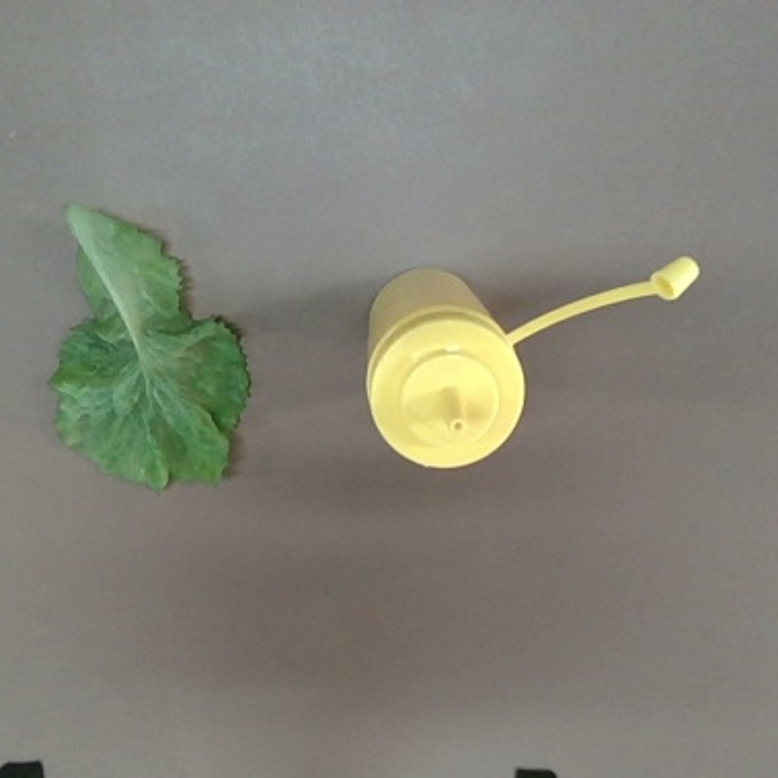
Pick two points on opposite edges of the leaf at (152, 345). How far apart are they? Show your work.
Real span ≈ 14.6 cm
Opposite edges: (139, 483), (162, 244)
Span in pixels = √((162 − 139)² + (483 − 244)²) = 240 px
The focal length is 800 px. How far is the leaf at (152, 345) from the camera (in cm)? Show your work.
Distance = focal length × real span / span in pixels = 800 × 14.6 / 240 = 48.7 cm
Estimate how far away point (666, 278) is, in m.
0.25
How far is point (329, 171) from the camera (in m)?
0.44
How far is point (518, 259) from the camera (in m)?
0.45
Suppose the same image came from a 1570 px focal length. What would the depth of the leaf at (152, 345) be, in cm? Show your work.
Distance = focal length × real span / span in pixels = 1570 × 14.6 / 240 = 95.5 cm
